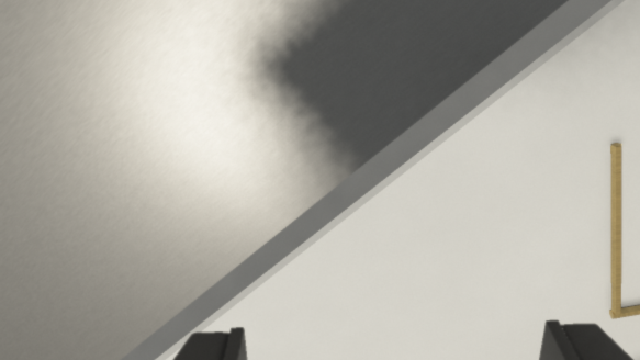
camera to the hex key distance pls
=> roughly 0.216 m
pointing line of jaws within 0.04 m of the surface at (532,277)
=> no
hand lined up w/ the hex key to within 0.041 m?
=> no
how much left or right till im lined up with the surface at (526,153)
=> right: 0.057 m
How far in front of the tool tip does the surface at (375,242) sit along the approach axis, ignoring sideways offset?
=> roughly 0.103 m
how far forward along the gripper's axis is the surface at (526,153) relative to the finger tips
=> roughly 0.105 m
